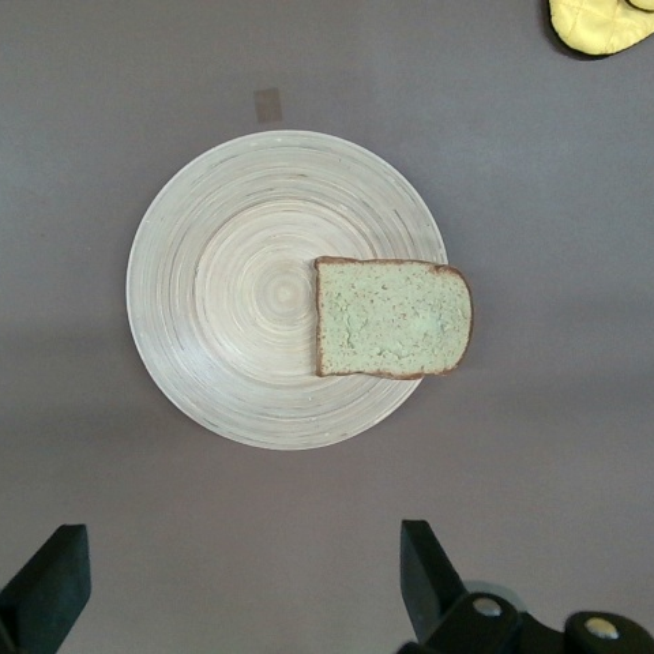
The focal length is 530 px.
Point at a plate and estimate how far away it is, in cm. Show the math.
Position in the image: (220, 285)
Endpoints: (246, 443), (316, 134)
Size in pixels = √((316 − 246)² + (443 − 134)²) = 317 px
Physical size ≈ 29.9 cm
Distance = focal length × physical size / size in pixels = 530 × 29.9 / 317 = 50.0 cm
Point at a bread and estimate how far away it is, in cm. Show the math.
Position in the image: (395, 316)
Endpoints: (318, 316), (472, 322)
Size in pixels = √((472 − 318)² + (322 − 316)²) = 154 px
Physical size ≈ 13.9 cm
Distance = focal length × physical size / size in pixels = 530 × 13.9 / 154 = 47.8 cm
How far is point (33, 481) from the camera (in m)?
0.569
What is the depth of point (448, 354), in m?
0.477
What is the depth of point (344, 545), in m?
0.587
